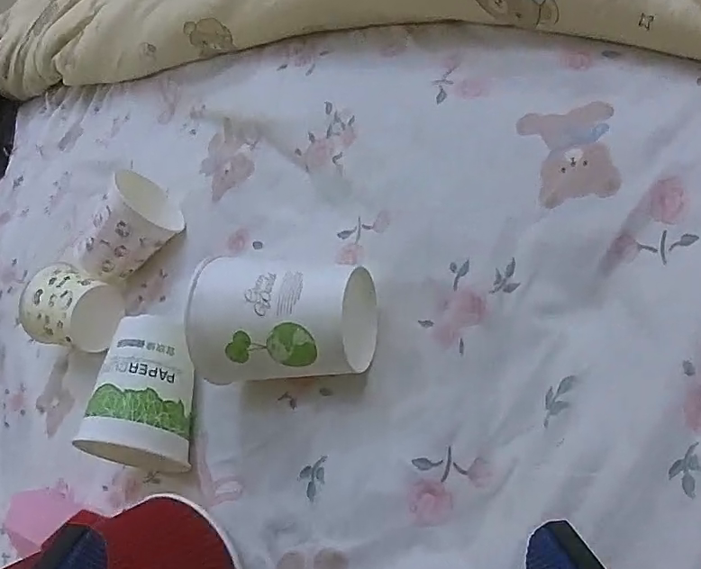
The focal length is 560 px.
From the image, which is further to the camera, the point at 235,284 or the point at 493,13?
the point at 493,13

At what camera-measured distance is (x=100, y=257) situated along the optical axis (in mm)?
392

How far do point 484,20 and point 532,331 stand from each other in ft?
0.641

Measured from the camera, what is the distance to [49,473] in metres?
0.380

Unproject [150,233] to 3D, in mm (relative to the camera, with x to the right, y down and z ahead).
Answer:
(-145, -40, 388)

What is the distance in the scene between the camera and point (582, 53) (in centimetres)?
27.2

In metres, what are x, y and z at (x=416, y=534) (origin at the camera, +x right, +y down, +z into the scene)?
(0.030, 0.109, 0.225)

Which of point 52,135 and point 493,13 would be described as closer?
point 493,13

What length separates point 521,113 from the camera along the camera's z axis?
0.279 meters

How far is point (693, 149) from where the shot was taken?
218 mm

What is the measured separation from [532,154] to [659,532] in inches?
7.29

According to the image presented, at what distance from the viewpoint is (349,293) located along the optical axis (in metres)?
0.254

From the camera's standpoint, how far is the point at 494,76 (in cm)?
30.0

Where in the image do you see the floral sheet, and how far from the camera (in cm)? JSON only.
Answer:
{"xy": [700, 408], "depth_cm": 17.6}

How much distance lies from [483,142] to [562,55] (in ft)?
0.242

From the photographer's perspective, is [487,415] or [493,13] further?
[493,13]

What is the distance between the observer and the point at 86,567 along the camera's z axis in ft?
0.307

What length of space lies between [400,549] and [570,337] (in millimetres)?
120
